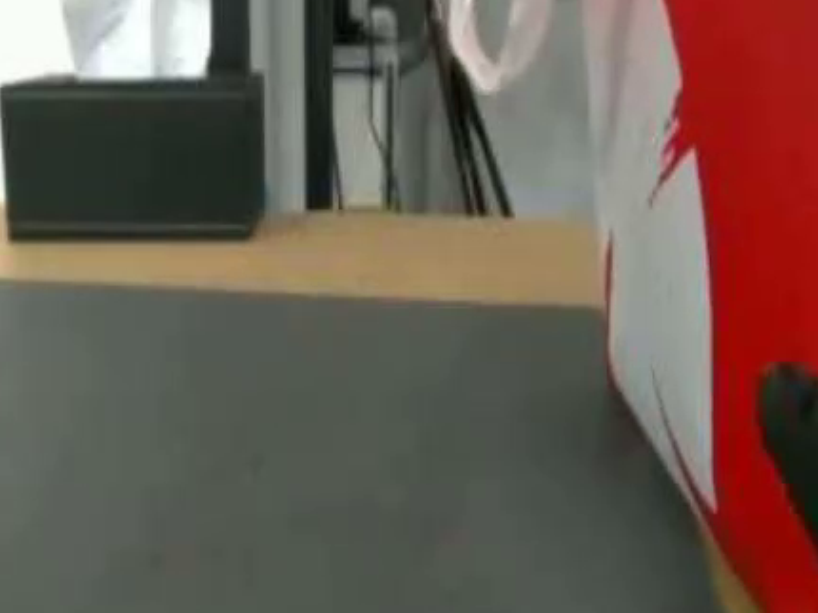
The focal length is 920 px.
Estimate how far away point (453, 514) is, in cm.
35.4
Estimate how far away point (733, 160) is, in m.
0.238
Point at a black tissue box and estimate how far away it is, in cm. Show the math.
Location: (107, 160)
Edge pixels: (5, 159), (264, 154)
Size in the image = √((264 - 5)² + (159 - 154)²) = 259 px
Physical size ≈ 20.9 cm
Depth = focal length · physical size / size in the image = 920 · 20.9 / 259 = 74.2 cm
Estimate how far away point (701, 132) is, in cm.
25.3
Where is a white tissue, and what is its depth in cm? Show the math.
Location: (137, 18)
Edge pixels: (65, 16), (210, 16)
Size in the image = 210 - 65 = 145 px
Physical size ≈ 12.0 cm
Depth = focal length · physical size / size in the image = 920 · 12.0 / 145 = 76.1 cm
